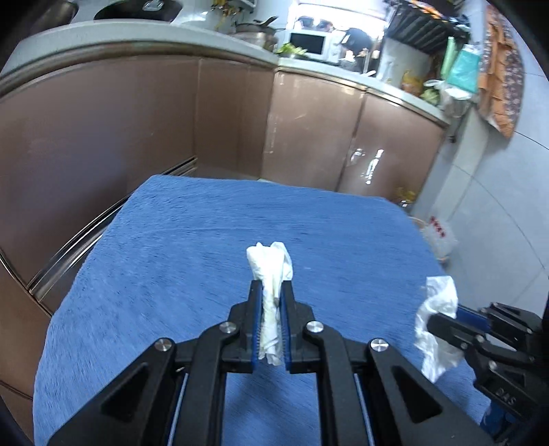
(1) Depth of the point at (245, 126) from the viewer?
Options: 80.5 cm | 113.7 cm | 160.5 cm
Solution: 80.5 cm
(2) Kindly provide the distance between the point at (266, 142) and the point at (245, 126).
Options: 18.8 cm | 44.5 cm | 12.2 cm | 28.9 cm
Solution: 28.9 cm
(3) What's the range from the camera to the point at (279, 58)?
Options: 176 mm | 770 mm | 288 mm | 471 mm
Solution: 770 mm
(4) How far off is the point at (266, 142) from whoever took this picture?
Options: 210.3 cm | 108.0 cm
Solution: 108.0 cm
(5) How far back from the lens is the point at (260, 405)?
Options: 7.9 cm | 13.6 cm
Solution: 13.6 cm
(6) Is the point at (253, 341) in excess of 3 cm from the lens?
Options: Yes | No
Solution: Yes
